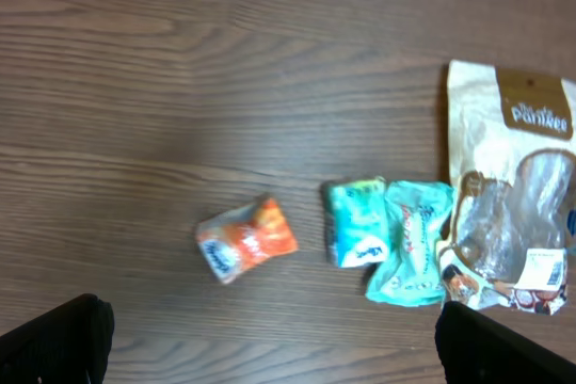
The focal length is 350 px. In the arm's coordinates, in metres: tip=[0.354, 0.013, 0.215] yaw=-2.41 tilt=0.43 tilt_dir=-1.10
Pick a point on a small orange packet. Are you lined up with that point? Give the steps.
Small orange packet: pixel (244, 236)
Going straight down, the gripper lands at: (242, 223)
Gap right in the picture ≈ 0.001 m
Gap up in the picture ≈ -0.009 m
Picture right, in the arm's axes = (cos(yaw), sin(yaw)) = (cos(-2.41), sin(-2.41)) = (-0.744, -0.668)
Picture up, in the arm's axes = (-sin(yaw), cos(yaw)) = (0.668, -0.744)
Move = gap right × picture right + gap up × picture up = 0.001 × (-0.744, -0.668) + (-0.009) × (0.668, -0.744) = (-0.007, 0.006) m
Target = tip + move = (0.354, 0.013) + (-0.007, 0.006) = (0.347, 0.019) m
Distance to move = √((-0.007)² + 0.006²) = 0.009 m
Lined up (within 0.02 m)? 0.009 < 0.02, so yes
